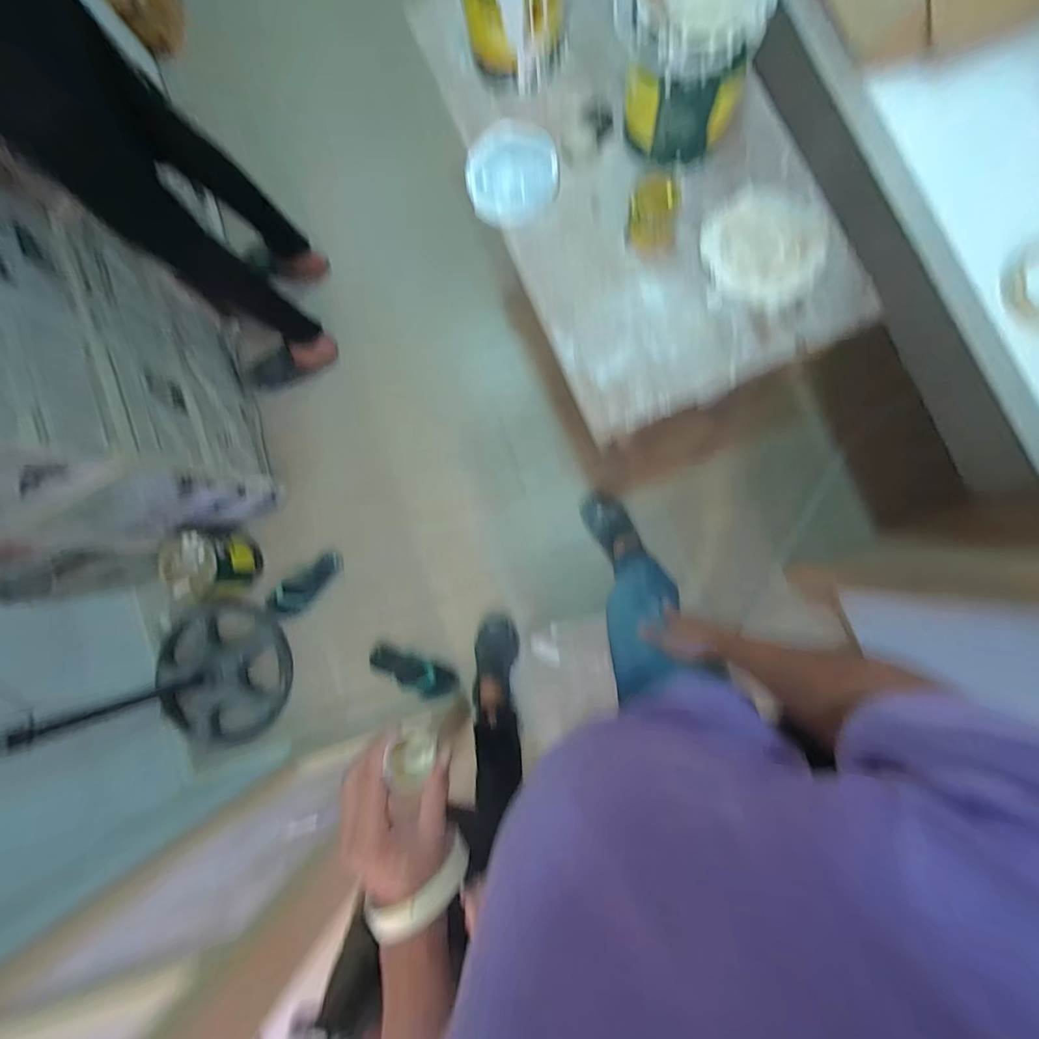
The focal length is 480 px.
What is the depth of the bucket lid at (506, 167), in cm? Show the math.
Endpoints: (511, 119), (511, 229)
Actual size ≈ 18.7 cm
Apparent size = 229 - 119 = 110 px
Distance from the camera = focal length × actual size / apparent size = 480 × 18.7 / 110 = 81.6 cm
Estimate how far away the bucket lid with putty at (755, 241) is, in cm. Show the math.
Endpoints: (698, 249), (828, 249)
Actual size ≈ 20.2 cm
Apparent size = 828 - 698 = 130 px
Distance from the camera = focal length × actual size / apparent size = 480 × 20.2 / 130 = 74.6 cm
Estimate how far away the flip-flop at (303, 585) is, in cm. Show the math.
Endpoints: (336, 552), (274, 614)
Actual size ≈ 27.3 cm
Apparent size = √((336 - 274)² + (614 - 552)²) = 88 px
Distance from the camera = focal length × actual size / apparent size = 480 × 27.3 / 88 = 148.9 cm
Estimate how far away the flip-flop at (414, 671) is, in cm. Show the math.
Endpoints: (369, 653), (457, 691)
Actual size ≈ 27.7 cm
Apparent size = √((457 - 369)² + (691 - 653)²) = 96 px
Distance from the camera = focal length × actual size / apparent size = 480 × 27.7 / 96 = 138.5 cm
